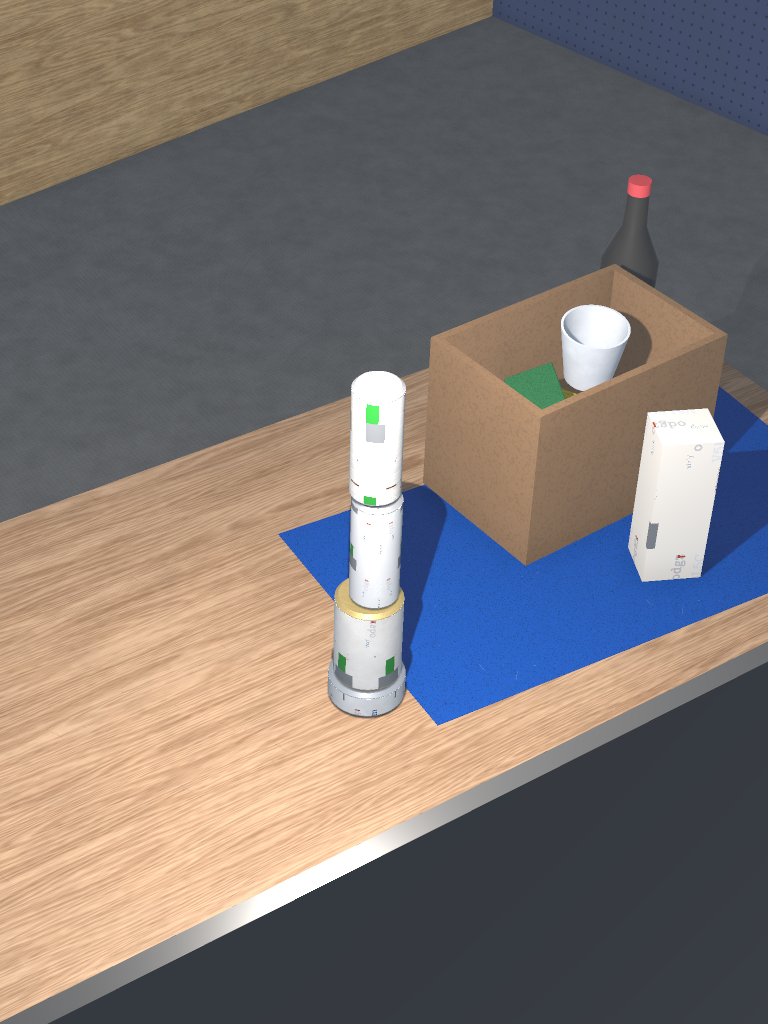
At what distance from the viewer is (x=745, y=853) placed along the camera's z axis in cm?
185.4

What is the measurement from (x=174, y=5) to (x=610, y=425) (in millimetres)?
2902

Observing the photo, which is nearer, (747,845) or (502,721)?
(747,845)

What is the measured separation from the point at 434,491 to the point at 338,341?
1.889 meters

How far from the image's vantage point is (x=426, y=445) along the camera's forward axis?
2297 millimetres

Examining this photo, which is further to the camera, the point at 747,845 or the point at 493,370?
the point at 493,370

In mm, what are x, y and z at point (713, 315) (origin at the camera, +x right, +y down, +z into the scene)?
(771, -460, 4302)

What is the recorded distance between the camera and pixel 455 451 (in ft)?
7.375

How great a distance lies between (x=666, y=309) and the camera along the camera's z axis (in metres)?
2.282

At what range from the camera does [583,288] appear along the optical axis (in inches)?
91.15

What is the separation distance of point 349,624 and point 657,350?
0.635 m

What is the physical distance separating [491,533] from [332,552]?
197mm

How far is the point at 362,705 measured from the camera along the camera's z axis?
1991mm

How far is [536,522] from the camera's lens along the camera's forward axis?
2.181 metres

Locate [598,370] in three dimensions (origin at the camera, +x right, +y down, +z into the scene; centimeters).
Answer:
(26.0, -17.1, 222.7)

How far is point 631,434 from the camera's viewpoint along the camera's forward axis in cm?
220.8

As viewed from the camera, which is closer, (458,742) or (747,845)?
(747,845)
